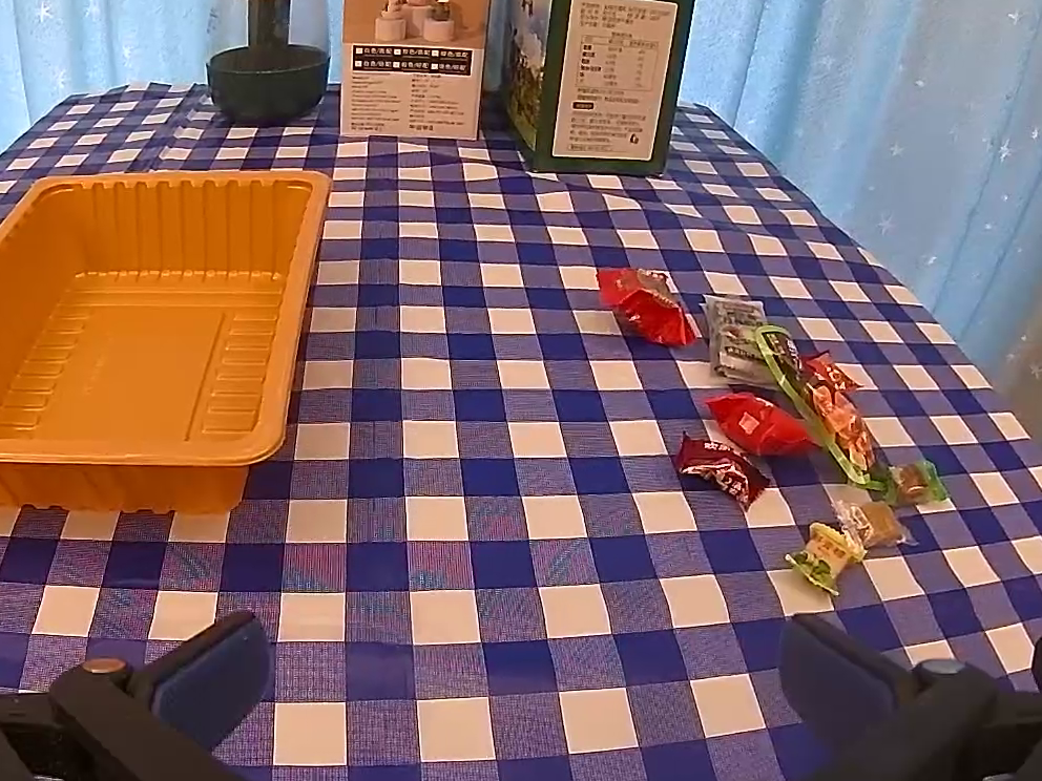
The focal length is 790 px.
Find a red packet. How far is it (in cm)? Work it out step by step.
Location: (648, 307)
Opposite edges: (623, 269), (668, 346)
Span in the image = √((668 - 623)² + (346 - 269)²) = 89 px
Actual span ≈ 5.7 cm
Depth = focal length · actual span / span in the image = 790 · 5.7 / 89 = 50.6 cm
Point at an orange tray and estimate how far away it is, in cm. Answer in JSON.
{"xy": [111, 354], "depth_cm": 42.3}
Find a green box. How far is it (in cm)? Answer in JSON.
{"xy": [596, 18], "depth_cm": 58.5}
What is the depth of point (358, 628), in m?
0.316
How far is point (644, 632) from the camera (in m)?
0.331
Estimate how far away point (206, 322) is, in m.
0.456
